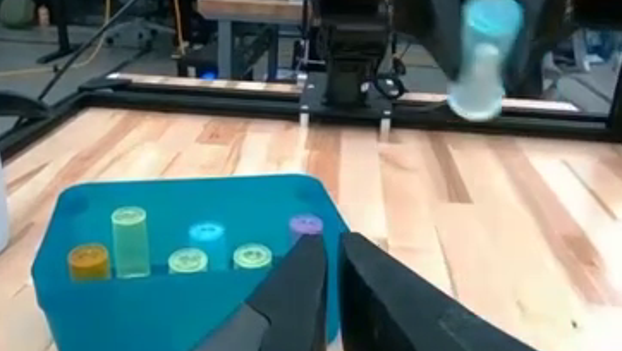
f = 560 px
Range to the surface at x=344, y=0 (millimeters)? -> roughly 330 mm
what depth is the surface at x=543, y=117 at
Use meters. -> roughly 0.77 m
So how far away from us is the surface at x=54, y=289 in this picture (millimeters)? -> roughly 296 mm
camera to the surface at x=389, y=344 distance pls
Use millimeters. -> roughly 73 mm
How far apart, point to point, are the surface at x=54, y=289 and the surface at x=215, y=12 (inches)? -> roughly 68 in
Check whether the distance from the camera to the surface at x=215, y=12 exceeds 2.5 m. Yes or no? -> no
